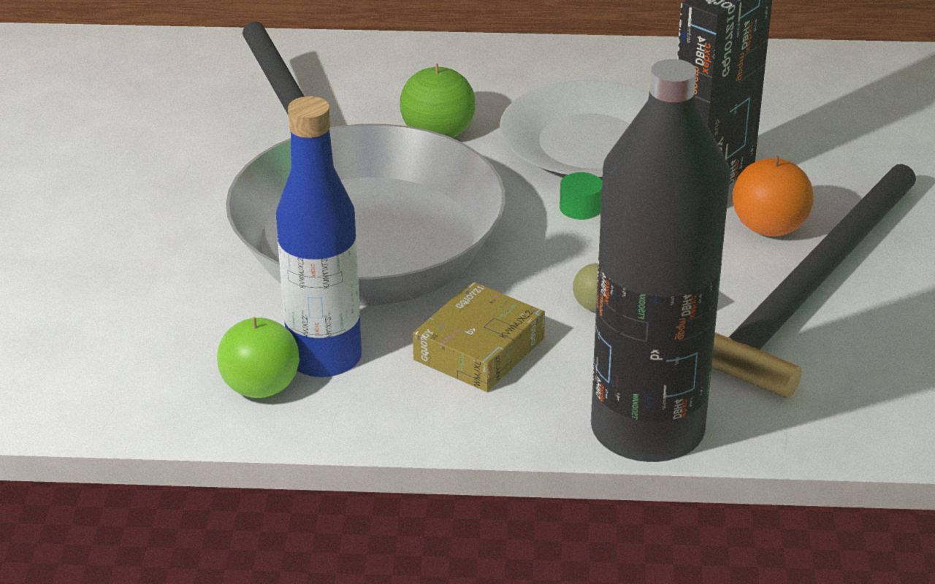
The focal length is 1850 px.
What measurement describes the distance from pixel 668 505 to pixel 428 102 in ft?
2.504

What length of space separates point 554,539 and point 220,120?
72.3 cm

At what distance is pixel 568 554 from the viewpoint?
2.194 metres

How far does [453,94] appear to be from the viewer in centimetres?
170.4

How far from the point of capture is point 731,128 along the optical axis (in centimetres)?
164.1

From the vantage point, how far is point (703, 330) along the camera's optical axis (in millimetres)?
1323

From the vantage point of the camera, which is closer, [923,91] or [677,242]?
[677,242]

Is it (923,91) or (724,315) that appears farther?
(923,91)

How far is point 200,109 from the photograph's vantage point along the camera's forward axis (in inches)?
70.52

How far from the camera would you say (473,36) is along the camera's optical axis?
6.255 ft

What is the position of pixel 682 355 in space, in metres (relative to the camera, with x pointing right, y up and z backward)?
(0.154, -0.046, -1.325)

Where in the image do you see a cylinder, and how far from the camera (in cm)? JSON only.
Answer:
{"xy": [581, 196], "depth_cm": 162.3}

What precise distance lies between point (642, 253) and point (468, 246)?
1.146 ft

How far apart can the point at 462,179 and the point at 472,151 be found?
27 millimetres

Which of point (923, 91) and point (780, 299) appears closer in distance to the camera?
point (780, 299)

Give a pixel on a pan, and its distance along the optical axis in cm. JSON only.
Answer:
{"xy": [391, 190], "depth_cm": 167.0}

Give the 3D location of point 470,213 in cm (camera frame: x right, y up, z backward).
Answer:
(0.2, 6.9, -163.5)

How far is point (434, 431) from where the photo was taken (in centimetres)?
141.1

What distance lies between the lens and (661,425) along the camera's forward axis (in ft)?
4.464
